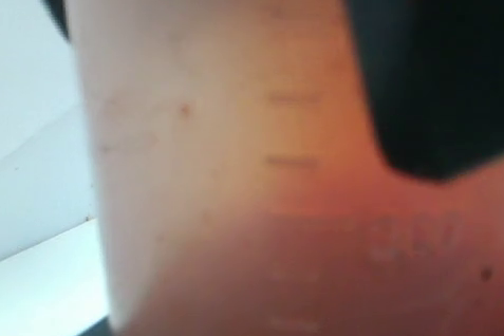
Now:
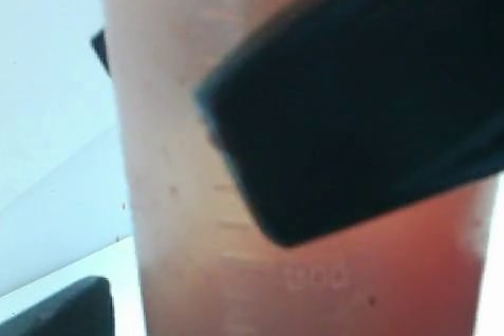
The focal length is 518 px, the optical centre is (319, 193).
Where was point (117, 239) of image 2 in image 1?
[86, 219]
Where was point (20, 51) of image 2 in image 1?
out of view
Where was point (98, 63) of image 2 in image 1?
[64, 40]
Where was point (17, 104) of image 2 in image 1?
out of view
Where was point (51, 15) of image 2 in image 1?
out of view
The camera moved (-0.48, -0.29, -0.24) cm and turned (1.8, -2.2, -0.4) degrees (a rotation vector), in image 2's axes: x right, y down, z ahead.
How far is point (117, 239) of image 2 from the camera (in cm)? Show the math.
Match in image 1: (86, 219)
Lens distortion: small
Corrected for the turn = (86, 219) rotated by (-1.8, 2.2, 0.4) degrees = (109, 233)
Parallax in x = 109 − 117 = -8 px, too small to triangulate
Depth ≈ 52.8 cm
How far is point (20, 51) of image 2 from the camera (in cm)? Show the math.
Match in image 1: out of view, so can't triangulate
Depth ≈ 40.4 cm
